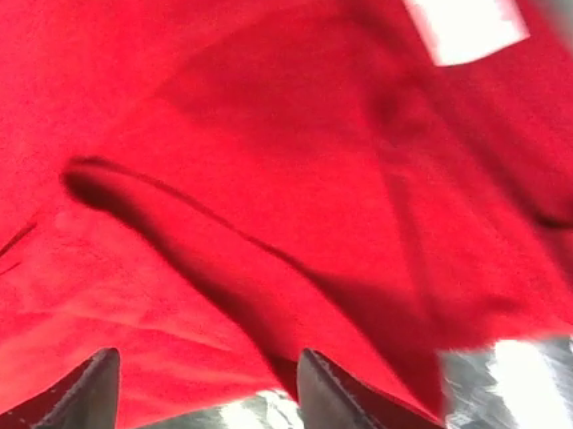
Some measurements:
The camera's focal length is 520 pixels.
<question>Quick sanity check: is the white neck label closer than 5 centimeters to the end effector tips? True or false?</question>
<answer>False</answer>
